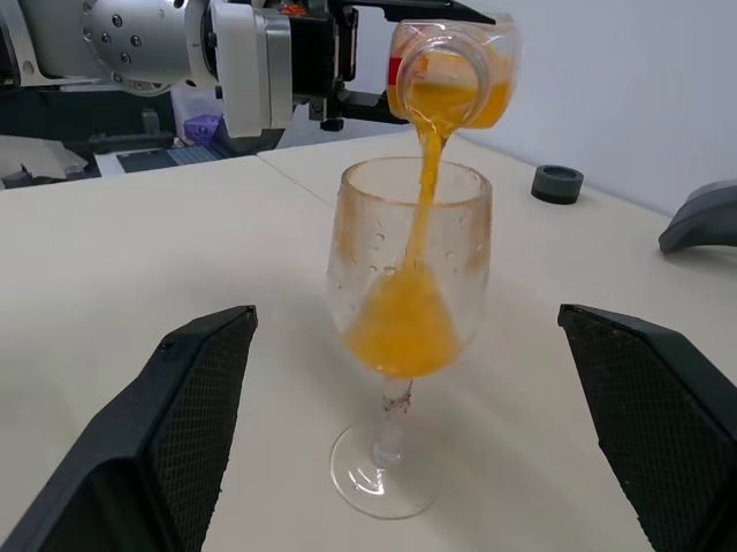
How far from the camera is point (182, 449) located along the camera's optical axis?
0.214 feet

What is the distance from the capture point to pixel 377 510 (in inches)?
9.95

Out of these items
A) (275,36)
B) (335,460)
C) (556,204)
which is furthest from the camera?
(556,204)

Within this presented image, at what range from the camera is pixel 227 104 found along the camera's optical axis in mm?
216

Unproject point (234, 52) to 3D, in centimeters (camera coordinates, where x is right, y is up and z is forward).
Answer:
(-6.0, 10.3, 20.3)

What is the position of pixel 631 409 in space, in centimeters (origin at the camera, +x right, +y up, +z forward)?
(4.6, -2.3, 7.8)

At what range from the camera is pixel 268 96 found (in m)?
0.214

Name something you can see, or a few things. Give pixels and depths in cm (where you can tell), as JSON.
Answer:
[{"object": "small dark ring", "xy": [556, 182]}, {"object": "glass", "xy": [409, 293]}, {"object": "bottle", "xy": [454, 73], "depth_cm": 18.5}]

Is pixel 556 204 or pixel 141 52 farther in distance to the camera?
pixel 556 204

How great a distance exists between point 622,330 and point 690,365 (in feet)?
0.043

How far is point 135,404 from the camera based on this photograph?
0.206 ft

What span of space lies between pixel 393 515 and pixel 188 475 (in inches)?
8.46

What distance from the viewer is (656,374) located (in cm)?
7.1

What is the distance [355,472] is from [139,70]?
0.256 metres

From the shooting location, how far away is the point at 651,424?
7.2 cm

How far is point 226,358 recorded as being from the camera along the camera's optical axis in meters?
0.084

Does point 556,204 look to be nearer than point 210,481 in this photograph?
No
